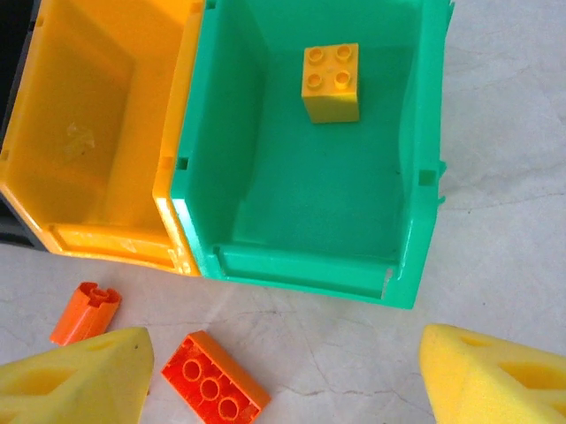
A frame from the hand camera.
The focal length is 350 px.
TCP correction for the yellow bin at (89, 149)	Left by 0.14 meters / up by 0.00 meters
distance camera to the yellow bin at (89, 149)	0.25 meters
distance, fingertips to the green container at (289, 202)	0.15 meters
